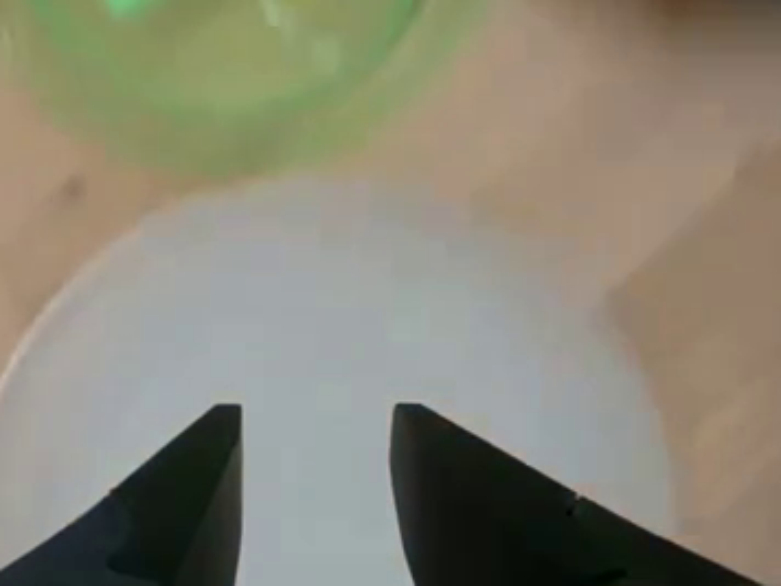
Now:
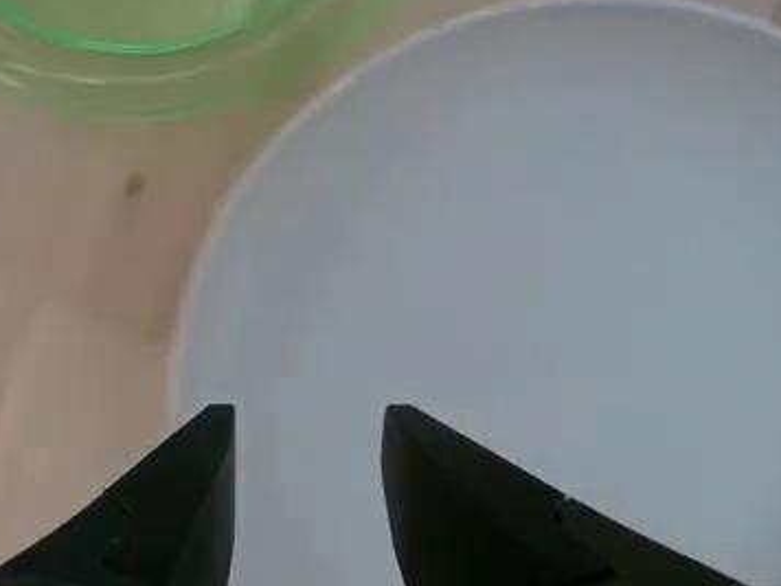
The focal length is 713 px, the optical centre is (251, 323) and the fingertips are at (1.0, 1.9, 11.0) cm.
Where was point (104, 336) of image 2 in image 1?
out of view
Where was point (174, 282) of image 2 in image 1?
[63, 279]
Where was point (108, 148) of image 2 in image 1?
[64, 150]
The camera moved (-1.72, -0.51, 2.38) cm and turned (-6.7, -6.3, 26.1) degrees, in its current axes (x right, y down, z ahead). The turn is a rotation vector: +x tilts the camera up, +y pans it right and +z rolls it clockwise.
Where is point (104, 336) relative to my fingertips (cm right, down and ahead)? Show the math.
Match in image 1: out of view, so can't triangulate
Estimated depth ≈ 18.2 cm
Right of the camera = (x − centre x) × depth / focal length = (104 − 251) × 18.2 / 713 = -3.8 cm
Down from the camera = (y − centre y) × depth / focal length = (336 − 323) × 18.2 / 713 = 0.3 cm
From the fingertips = (right, down, depth) − fingertips = (-3.8, 0.3, 18.2) − (1.0, 1.9, 11.0) = (-4.8, -1.6, 7.2) cm
If I closed now, would that point be between the fingertips? no
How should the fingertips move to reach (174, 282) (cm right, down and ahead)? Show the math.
Match in image 1: (63, 279)
Lens distortion: small
With the camera's turn undone = (63, 279) rotated by (6.7, 6.3, -26.1) degrees = (123, 268)
Shift in x = 123 − 174 = -51 px
Pixels from centre = 123 − 251 = -128 px
Depth = (focal length × move right − pixels from centre × move ahead) / shift = (713 × (-1.72) − (-128) × 2.38) / (-51) = (-1226.36 − (-304.64)) / (-51) = -921.72 / (-51) = 18.1 cm
Right of the camera = (x − centre x) × depth / focal length = (174 − 251) × 18.1 / 713 = -2.0 cm
Down from the camera = (y − centre y) × depth / focal length = (282 − 323) × 18.1 / 713 = -1.0 cm
From the fingertips = (right, down, depth) − fingertips = (-2.0, -1.0, 18.1) − (1.0, 1.9, 11.0) = (-3.0, -2.9, 7.1) cm
If I closed now, would that point be between the fingertips? no
